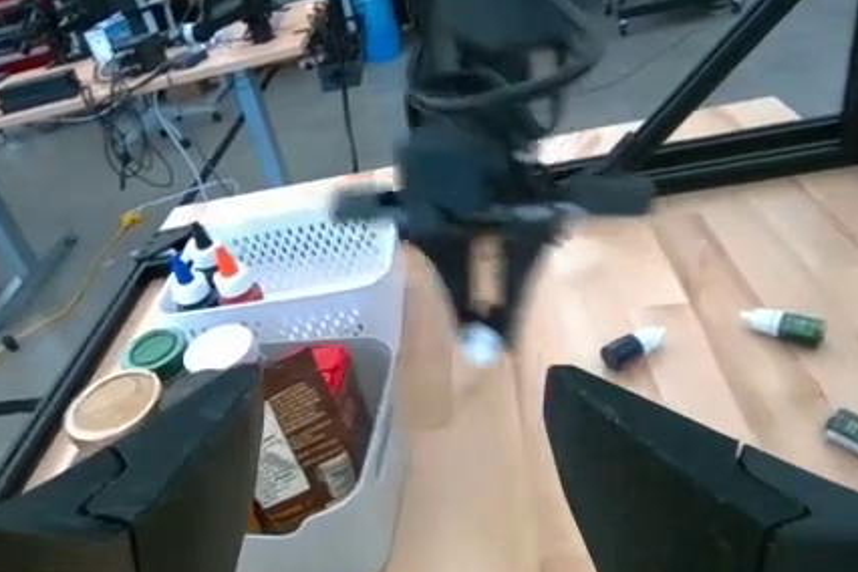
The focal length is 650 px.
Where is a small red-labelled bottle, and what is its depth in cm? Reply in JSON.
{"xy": [238, 291], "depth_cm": 50.5}
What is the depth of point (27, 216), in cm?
352.2
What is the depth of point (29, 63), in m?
2.858
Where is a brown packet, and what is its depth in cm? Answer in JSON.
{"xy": [315, 413], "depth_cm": 37.0}
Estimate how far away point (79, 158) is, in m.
4.128
